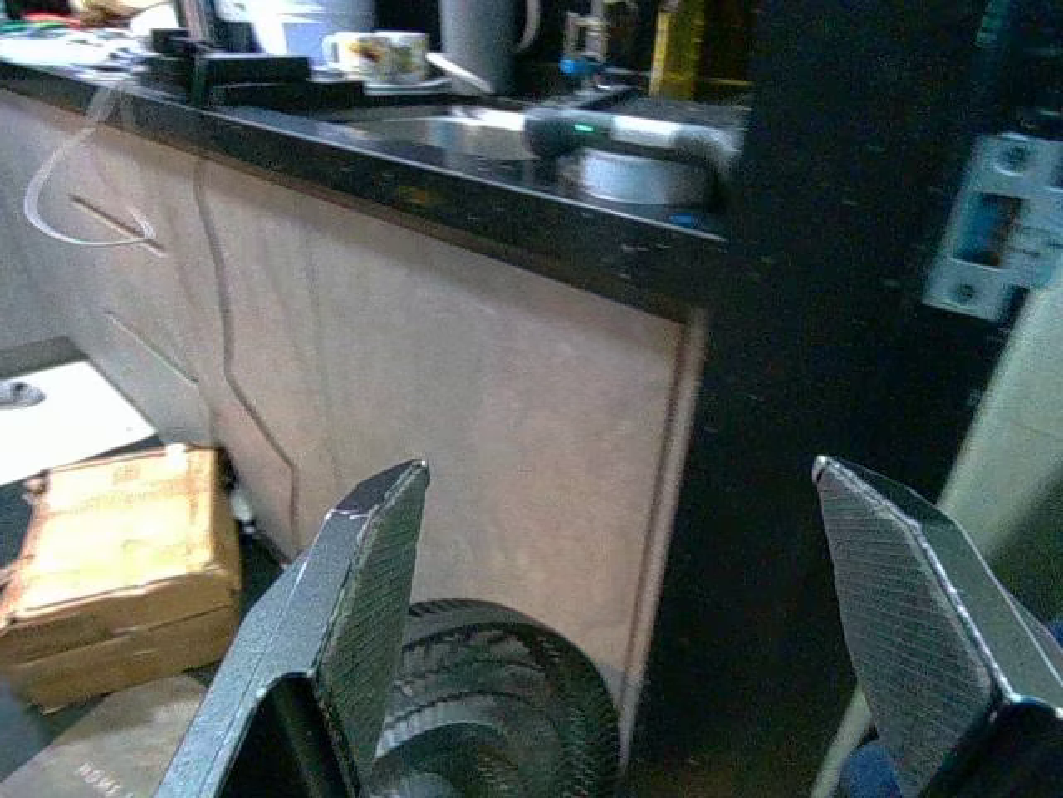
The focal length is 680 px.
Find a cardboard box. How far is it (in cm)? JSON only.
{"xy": [117, 557], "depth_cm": 97.4}
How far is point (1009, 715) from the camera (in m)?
0.063
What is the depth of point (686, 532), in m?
0.438
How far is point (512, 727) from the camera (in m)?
0.463
